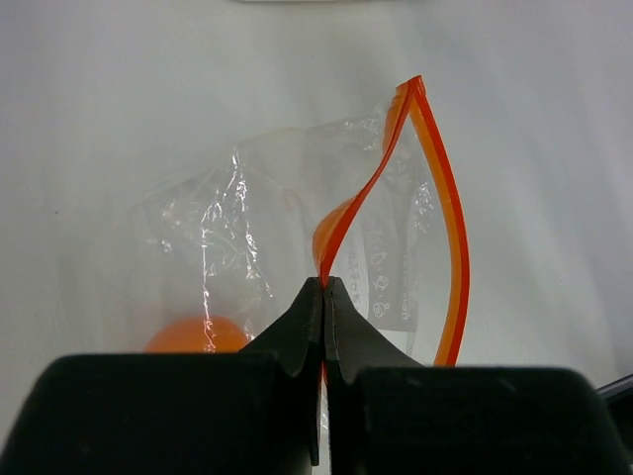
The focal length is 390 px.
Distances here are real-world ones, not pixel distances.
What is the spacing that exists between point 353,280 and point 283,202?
0.323 feet

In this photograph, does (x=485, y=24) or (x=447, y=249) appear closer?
(x=447, y=249)

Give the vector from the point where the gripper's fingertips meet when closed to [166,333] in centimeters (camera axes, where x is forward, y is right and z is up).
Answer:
(17.3, -13.1, -6.1)

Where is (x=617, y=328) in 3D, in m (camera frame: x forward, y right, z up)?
(0.460, 0.357, -0.108)

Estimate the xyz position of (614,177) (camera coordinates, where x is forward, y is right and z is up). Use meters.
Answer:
(0.491, 0.377, 0.078)

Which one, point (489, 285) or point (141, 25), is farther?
point (489, 285)

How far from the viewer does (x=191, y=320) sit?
32.7 centimetres

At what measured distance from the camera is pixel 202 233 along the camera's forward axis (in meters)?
0.34

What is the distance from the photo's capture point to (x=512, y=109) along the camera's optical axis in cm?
45.9

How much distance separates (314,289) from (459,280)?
307mm

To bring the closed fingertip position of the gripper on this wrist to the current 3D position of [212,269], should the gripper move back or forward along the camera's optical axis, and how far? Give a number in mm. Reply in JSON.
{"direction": "forward", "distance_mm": 189}

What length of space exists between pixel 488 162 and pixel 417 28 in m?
0.17

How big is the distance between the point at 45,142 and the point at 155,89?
10.1 centimetres

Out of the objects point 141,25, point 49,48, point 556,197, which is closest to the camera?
point 49,48

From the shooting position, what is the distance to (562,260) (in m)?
0.45

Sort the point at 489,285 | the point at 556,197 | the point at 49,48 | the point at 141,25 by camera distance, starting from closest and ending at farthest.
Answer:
the point at 49,48
the point at 141,25
the point at 489,285
the point at 556,197

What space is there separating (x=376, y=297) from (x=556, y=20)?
0.45 meters

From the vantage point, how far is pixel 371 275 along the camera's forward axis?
1.211 ft

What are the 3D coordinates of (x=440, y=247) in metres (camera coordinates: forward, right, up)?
(0.393, 0.121, -0.010)

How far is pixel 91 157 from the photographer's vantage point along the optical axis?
0.33m

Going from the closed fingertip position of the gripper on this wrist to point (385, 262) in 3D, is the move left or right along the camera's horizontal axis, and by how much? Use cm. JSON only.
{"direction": "right", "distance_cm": 6.0}

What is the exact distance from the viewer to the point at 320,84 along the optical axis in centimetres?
39.4

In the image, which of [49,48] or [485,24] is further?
[485,24]

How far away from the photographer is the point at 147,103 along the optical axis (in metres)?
0.34

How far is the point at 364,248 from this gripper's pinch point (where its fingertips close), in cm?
22.7

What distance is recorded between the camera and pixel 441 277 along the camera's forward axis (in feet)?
1.28

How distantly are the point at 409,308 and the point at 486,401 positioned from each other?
35.3cm
